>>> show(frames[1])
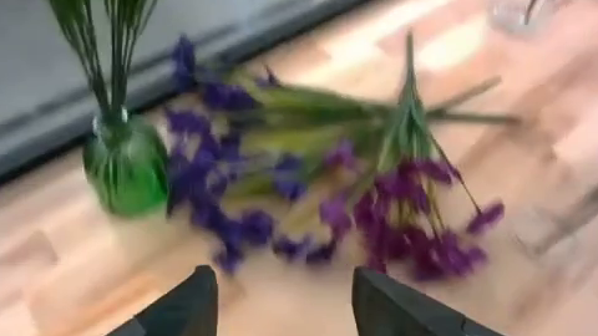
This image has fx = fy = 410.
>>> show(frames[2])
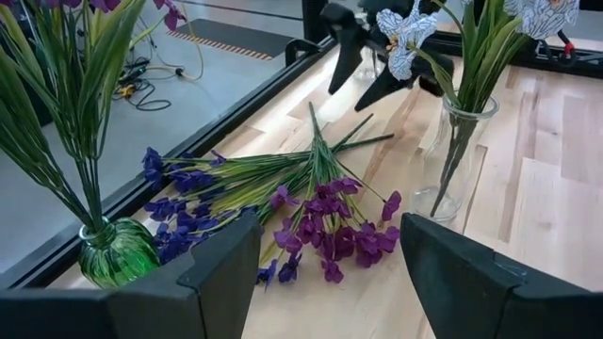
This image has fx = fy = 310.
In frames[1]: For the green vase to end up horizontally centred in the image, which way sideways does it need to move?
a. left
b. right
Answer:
b
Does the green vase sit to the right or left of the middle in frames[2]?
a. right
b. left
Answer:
b
